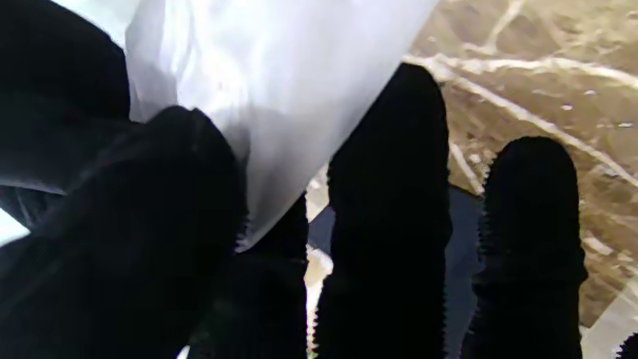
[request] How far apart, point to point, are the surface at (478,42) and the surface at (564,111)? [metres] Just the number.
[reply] 0.036
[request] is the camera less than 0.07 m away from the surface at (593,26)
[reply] No.
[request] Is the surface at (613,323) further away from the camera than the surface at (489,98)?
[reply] Yes.
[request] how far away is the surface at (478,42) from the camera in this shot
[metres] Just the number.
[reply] 0.196
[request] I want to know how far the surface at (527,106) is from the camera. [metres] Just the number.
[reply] 0.201
